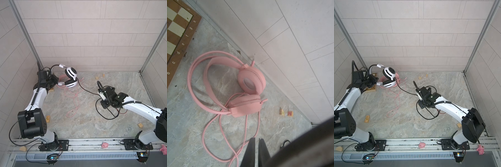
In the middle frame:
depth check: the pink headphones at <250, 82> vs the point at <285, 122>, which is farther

The point at <285, 122>.

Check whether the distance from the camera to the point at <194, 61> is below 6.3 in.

No.

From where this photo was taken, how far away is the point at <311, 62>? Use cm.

37.9 cm.

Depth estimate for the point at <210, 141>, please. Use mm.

255 mm.

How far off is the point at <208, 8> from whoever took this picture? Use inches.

13.5 in.

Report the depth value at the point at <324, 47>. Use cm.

31.8 cm.

